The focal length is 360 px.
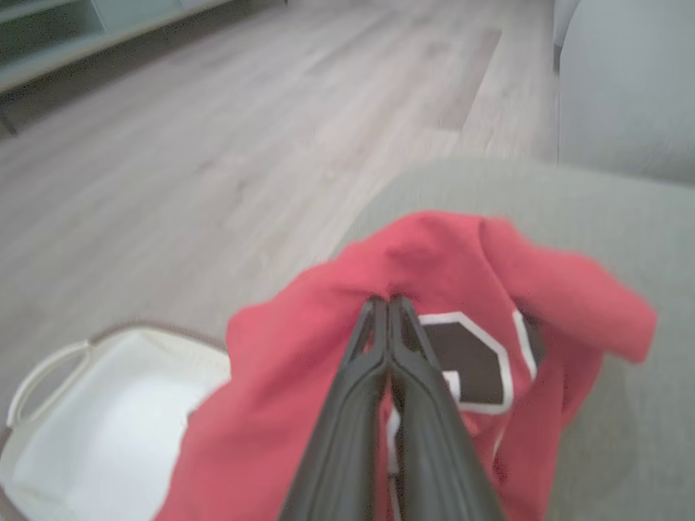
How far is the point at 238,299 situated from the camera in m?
0.72

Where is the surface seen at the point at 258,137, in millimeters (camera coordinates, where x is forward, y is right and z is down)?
(1173, -279, -391)

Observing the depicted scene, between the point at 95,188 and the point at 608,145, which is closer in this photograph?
the point at 608,145

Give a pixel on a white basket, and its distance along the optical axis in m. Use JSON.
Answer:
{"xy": [111, 420], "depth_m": 0.480}

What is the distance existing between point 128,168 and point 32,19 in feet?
3.25

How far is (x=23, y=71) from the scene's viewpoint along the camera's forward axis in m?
1.33

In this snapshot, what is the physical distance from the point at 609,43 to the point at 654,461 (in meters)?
0.82

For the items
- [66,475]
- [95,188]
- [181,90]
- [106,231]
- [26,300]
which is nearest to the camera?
[66,475]

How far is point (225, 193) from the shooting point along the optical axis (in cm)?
96.8

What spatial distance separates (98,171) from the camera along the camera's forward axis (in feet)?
3.62

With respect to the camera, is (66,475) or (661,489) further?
(66,475)

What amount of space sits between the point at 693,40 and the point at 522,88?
84.0cm

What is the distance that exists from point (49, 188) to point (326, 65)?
1.13 meters

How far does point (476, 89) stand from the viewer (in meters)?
1.31

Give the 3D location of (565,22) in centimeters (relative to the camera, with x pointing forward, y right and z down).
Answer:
(122.8, 80.2, -88.6)

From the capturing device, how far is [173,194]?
0.99 m

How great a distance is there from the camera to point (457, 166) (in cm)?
31.6

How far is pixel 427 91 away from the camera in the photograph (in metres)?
1.33

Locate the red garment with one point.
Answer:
[445,254]
